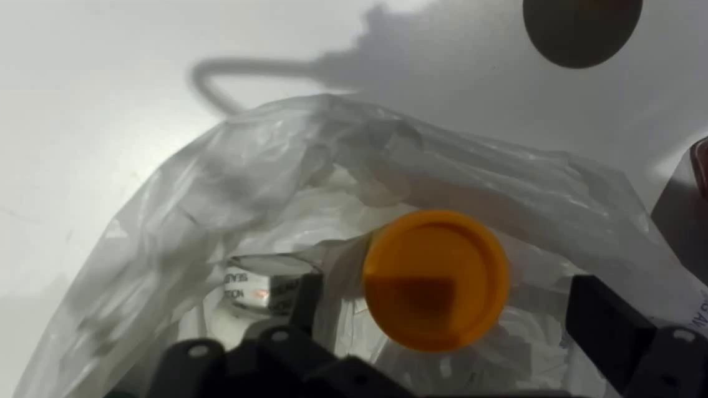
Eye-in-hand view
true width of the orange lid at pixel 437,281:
2 inches.
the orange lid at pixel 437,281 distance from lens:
6 inches.
